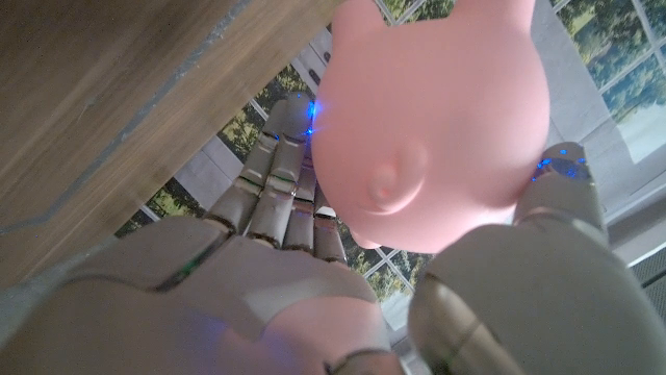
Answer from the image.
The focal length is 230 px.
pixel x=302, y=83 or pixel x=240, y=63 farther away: Pixel x=302, y=83.
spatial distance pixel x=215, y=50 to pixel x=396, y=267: 58.6 cm.
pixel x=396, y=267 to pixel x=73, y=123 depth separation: 42.7 cm.
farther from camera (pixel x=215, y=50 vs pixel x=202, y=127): Pixel x=202, y=127.
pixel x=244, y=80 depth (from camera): 40.0 cm.
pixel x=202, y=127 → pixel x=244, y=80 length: 11.7 cm.
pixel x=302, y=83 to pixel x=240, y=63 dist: 18.2 cm.
